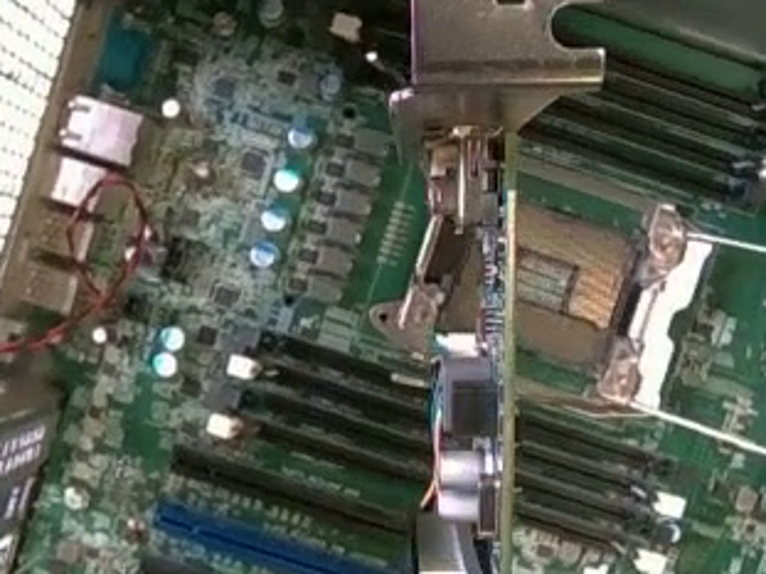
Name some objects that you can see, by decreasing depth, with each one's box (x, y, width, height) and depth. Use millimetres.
- black RAM slot: [515, 493, 123, 59], 331 mm
- black RAM slot: [261, 357, 168, 67], 330 mm
- black RAM slot: [244, 414, 187, 71], 329 mm
- black RAM slot: [246, 384, 185, 72], 329 mm
- black RAM slot: [517, 441, 133, 57], 328 mm
- black RAM slot: [517, 466, 138, 64], 328 mm
- black RAM slot: [517, 411, 155, 62], 328 mm
- black RAM slot: [172, 446, 237, 96], 328 mm
- black RAM slot: [520, 116, 234, 88], 322 mm
- black RAM slot: [259, 333, 170, 73], 319 mm

